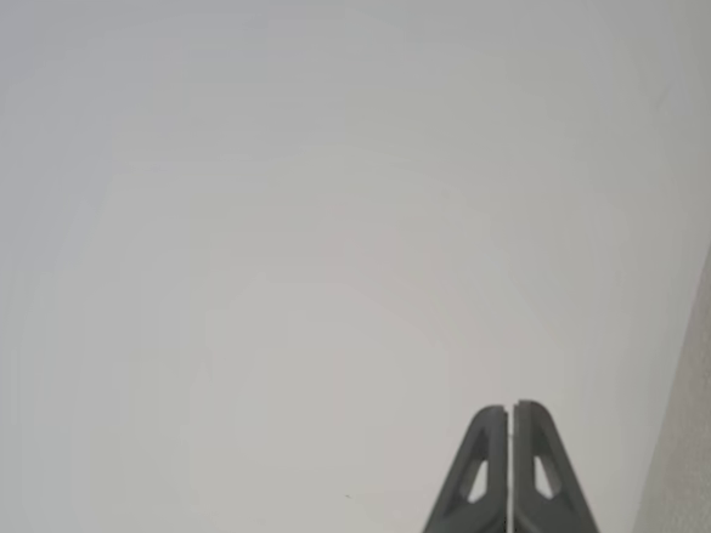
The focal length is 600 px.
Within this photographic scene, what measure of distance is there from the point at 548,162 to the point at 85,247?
0.39 metres

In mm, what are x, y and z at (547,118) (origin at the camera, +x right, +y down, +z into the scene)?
(150, -118, 476)

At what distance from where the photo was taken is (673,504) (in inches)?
13.31

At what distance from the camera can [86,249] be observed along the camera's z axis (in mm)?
566

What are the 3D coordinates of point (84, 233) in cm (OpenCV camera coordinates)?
(-21.5, -2.3, 56.3)

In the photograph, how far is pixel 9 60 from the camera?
0.53m

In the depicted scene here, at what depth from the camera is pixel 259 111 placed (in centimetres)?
51.5

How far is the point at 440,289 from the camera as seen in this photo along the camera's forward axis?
0.53 metres

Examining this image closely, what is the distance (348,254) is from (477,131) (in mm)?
147

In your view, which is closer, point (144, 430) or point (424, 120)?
point (424, 120)

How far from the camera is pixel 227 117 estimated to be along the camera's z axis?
52.0 centimetres

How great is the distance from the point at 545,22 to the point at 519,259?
0.18 metres

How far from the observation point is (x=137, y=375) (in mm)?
595

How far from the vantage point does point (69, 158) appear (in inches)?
21.53

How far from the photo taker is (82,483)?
64.2 centimetres

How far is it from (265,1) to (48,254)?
0.898 ft

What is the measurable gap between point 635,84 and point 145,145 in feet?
1.26

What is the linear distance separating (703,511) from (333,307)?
349mm

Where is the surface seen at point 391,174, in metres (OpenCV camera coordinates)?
(0.031, -0.074, 0.509)
